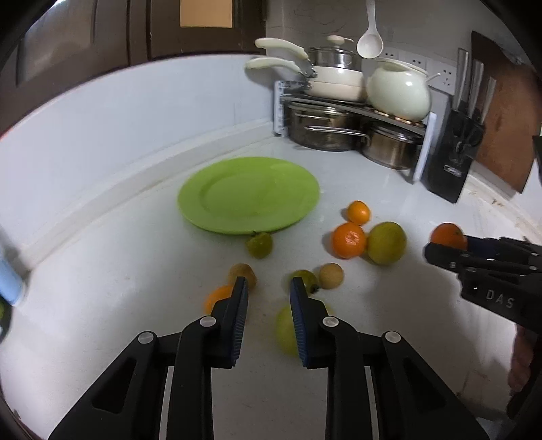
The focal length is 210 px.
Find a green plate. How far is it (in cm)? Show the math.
Location: (249, 195)
Opposite edges: (176, 198), (321, 193)
Apparent size = √((321 - 176)² + (198 - 193)²) = 145 px
Physical size ≈ 22.0 cm
Distance from the camera = focal length × physical size / apparent size = 210 × 22.0 / 145 = 31.9 cm
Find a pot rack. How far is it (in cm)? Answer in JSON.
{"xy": [361, 109], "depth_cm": 36.8}
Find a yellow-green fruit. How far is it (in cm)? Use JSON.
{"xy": [387, 243], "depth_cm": 19.8}
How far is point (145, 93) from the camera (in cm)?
27.5
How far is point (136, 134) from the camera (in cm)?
30.7
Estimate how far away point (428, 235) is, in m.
0.259
